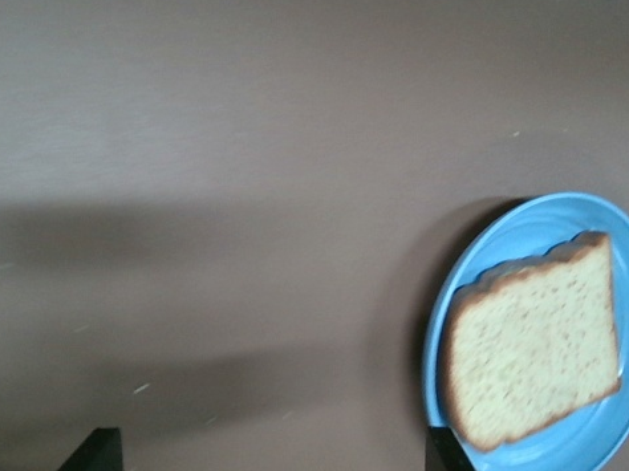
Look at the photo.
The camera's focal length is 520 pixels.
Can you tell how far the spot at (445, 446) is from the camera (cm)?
13.4 centimeters

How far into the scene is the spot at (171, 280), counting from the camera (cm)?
24.8 centimeters

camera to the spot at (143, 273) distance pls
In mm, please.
243 millimeters

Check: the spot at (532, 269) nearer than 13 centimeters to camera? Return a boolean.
False

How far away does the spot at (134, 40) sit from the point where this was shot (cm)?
23.2 centimeters

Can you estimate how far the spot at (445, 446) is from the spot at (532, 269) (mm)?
214 millimeters

